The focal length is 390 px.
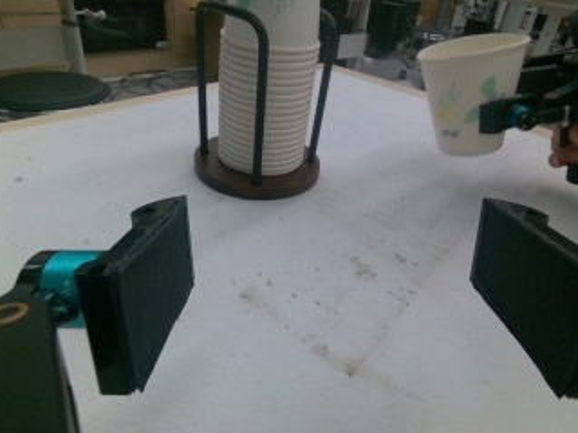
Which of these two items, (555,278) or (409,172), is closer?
(555,278)

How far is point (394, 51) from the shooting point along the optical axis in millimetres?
3594

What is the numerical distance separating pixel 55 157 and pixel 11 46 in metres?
1.87

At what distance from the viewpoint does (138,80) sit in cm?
261.7

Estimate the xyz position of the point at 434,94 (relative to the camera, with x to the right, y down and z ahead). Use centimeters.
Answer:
(11.4, -9.5, 30.3)

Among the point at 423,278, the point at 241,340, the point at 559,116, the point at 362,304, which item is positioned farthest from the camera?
the point at 559,116

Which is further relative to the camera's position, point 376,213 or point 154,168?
point 154,168

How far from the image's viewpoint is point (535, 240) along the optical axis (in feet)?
0.26

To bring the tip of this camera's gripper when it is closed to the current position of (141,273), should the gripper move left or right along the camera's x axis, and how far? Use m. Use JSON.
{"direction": "left", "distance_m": 0.040}

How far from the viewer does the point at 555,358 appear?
7.2cm

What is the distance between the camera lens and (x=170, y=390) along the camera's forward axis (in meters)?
0.17

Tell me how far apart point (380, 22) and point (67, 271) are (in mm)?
3838

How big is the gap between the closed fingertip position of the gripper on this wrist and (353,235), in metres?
0.17

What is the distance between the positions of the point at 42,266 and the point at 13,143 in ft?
1.09

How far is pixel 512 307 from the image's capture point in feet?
0.28

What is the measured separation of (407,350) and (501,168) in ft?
0.95

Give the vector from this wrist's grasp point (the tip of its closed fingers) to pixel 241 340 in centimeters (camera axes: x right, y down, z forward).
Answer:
(-3.6, 5.4, 8.2)

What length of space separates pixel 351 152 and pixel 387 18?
3523 millimetres

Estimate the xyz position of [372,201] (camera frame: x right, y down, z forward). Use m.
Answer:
(0.069, -0.013, 0.322)

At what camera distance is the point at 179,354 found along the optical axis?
185 millimetres

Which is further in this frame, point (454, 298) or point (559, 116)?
point (559, 116)

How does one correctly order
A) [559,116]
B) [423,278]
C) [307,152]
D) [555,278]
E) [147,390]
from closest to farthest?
1. [555,278]
2. [147,390]
3. [423,278]
4. [559,116]
5. [307,152]

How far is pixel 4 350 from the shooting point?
0.177 feet

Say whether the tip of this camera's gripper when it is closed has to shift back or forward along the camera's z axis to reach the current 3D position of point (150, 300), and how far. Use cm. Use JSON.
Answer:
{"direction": "back", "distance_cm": 3.4}

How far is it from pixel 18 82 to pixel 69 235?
3.591 feet

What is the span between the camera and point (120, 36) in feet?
8.19

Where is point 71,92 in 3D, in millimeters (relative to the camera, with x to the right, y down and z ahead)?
(-578, -329, 1051)
